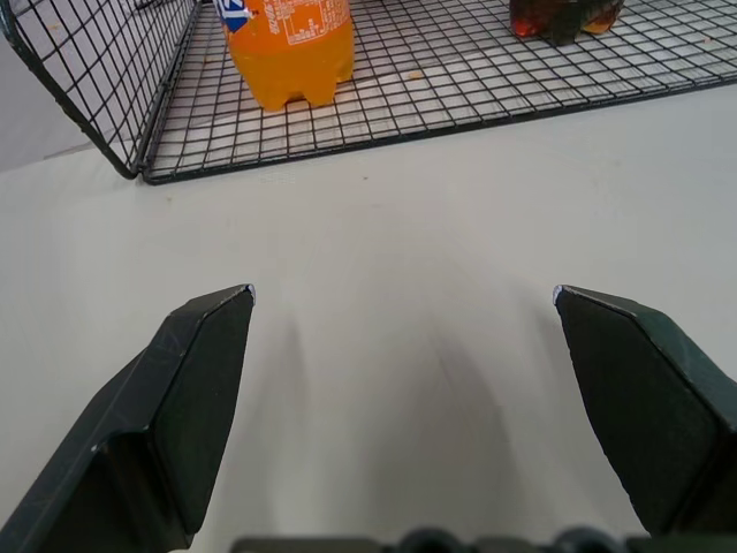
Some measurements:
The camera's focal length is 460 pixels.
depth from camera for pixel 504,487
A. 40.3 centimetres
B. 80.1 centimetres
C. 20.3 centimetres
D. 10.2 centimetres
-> D.
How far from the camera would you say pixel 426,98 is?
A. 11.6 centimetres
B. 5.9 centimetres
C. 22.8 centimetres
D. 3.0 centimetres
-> C.
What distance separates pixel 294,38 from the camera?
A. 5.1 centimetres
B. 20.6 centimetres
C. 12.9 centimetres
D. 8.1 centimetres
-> B.
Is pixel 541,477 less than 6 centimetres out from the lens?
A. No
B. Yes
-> A.
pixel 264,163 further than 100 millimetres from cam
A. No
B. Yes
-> B.
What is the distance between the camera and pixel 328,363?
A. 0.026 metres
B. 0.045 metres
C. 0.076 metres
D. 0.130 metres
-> D.
